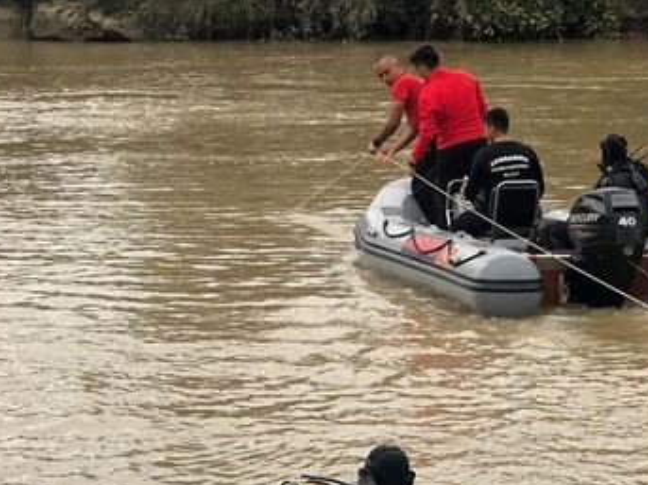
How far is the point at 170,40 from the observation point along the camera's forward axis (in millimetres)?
37248

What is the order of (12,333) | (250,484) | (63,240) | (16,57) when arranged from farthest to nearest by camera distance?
(16,57)
(63,240)
(12,333)
(250,484)

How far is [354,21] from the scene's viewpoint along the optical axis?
115ft

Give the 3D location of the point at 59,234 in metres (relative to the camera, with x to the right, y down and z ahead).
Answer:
(-1.98, -0.06, 13.92)

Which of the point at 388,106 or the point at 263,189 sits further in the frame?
the point at 388,106

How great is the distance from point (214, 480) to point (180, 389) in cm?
155

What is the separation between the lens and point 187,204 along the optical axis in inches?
606

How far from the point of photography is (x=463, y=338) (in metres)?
10.2

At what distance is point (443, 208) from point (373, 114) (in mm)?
10246

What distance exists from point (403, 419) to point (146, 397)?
1.33 metres

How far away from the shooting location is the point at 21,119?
23.2 metres

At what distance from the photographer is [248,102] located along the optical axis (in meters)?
24.7

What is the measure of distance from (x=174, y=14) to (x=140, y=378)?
1113 inches

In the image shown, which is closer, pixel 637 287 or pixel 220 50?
pixel 637 287

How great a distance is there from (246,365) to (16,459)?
1.83 m

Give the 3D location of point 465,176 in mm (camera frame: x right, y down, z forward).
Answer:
(954, -445, 12485)

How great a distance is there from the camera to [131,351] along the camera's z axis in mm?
9939

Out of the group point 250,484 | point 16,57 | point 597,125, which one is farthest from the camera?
point 16,57

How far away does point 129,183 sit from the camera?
1681cm

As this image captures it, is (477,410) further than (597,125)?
No

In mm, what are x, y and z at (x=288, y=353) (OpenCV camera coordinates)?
(-190, 590, 9815)

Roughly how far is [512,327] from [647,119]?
11309 millimetres

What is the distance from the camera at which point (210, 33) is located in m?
37.0
